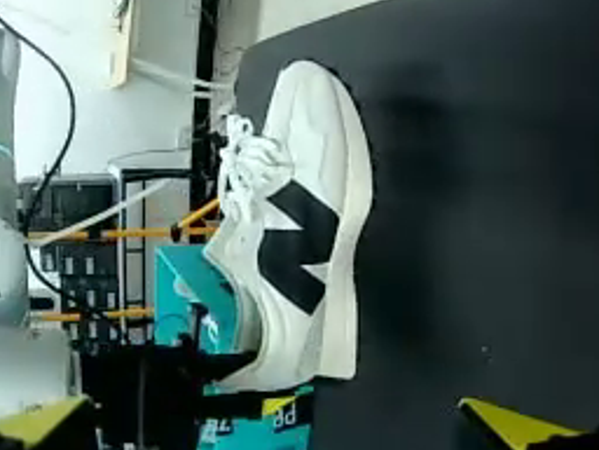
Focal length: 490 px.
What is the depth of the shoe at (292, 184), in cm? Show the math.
Physical size ~ 28.1 cm
Edges: (273, 390), (304, 61)
Size in the image = sqrt((304 - 273)**2 + (390 - 61)**2) = 330 px
Depth = focal length * physical size / size in the image = 490 * 28.1 / 330 = 41.7 cm
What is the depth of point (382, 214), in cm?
55.8
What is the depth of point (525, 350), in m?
0.376
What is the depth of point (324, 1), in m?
2.112
